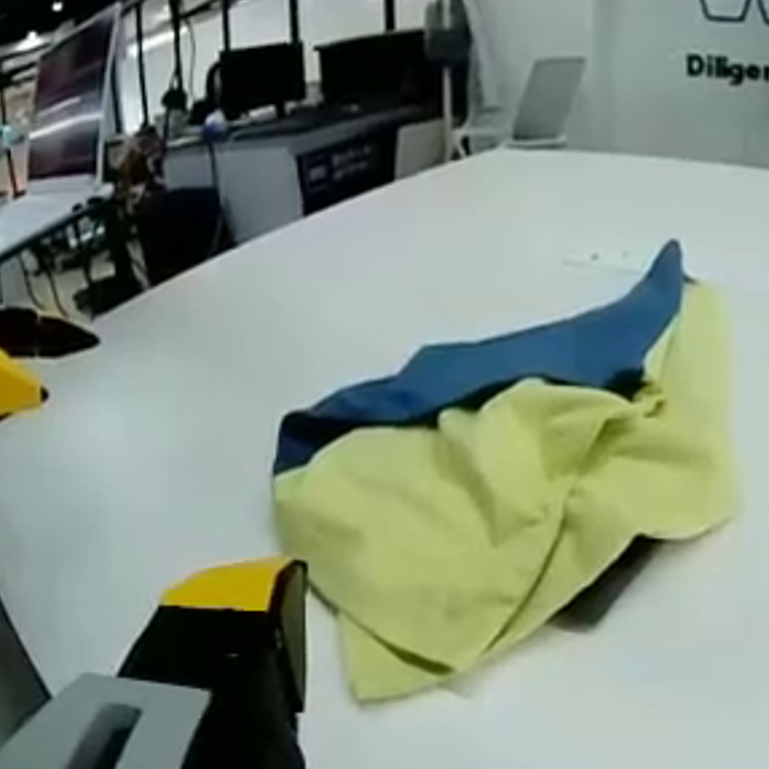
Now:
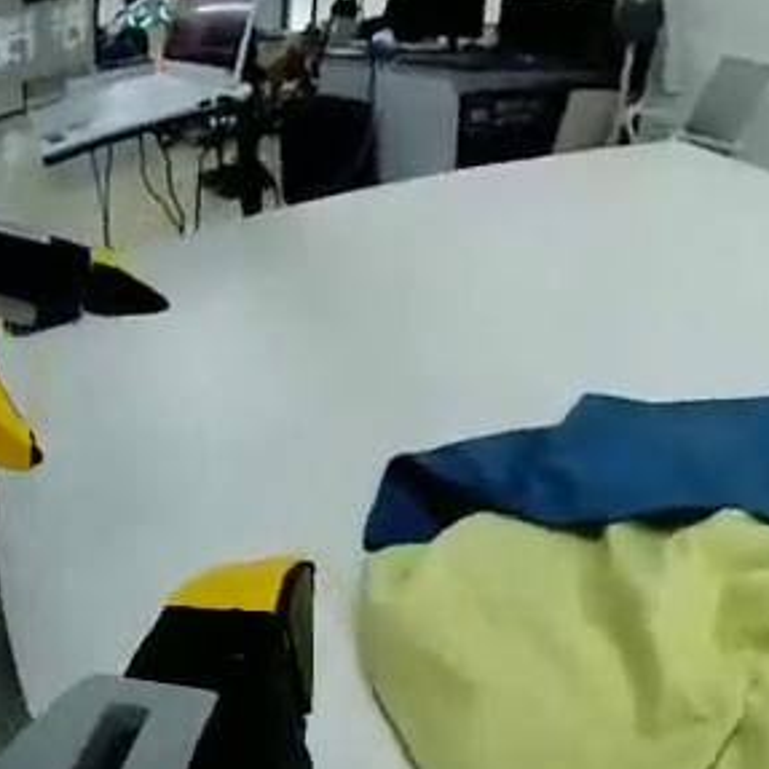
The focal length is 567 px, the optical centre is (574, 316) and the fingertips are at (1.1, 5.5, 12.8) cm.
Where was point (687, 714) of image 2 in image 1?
[522, 520]
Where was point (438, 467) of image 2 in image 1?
[317, 412]
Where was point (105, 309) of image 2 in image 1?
[55, 352]
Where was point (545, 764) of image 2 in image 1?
[425, 580]
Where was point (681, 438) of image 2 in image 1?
[498, 354]
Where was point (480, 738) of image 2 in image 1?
[372, 569]
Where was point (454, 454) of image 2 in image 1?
[328, 402]
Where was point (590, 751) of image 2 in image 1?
[456, 563]
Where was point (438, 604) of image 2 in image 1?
[325, 489]
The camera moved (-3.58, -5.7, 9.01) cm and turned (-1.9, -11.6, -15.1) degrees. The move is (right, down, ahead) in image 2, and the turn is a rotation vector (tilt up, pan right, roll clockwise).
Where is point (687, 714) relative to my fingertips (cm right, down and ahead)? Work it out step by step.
Same point in image 1: (522, 520)
Lens distortion: too large to triangulate
Estimated depth ~ 16.1 cm
Right of the camera ~ 4.0 cm
Down from the camera ~ 14.0 cm
From the fingertips = (right, down, depth) - fingertips = (4.0, 14.0, 16.1) - (1.1, 5.5, 12.8) = (2.9, 8.5, 3.3) cm
Is that point where the fingertips would close? no
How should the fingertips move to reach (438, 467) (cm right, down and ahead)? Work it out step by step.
Same point in image 1: (317, 412)
Lens distortion: large, but it has little effect on this depth
Without the rotation = (317, 412) rotated by (1.9, 11.6, 15.1) degrees = (433, 336)
Disparity in y = 336 - 467 = -131 px
Pixels from centre = 336 - 316 = 20 px
Depth = (focal length * move down - pixels from centre * move ahead) / disparity = (567 * (-5.7) - 20 * 9.01) / (-131) = (-3231.9 - 180.2) / (-131) = -3412.1 / (-131) = 26.0 cm
Right of the camera ~ -6.5 cm
Down from the camera ~ 7.3 cm
From the fingertips = (right, down, depth) - fingertips = (-6.5, 7.3, 26.0) - (1.1, 5.5, 12.8) = (-7.6, 1.8, 13.2) cm
Is that point where the fingertips would close? no
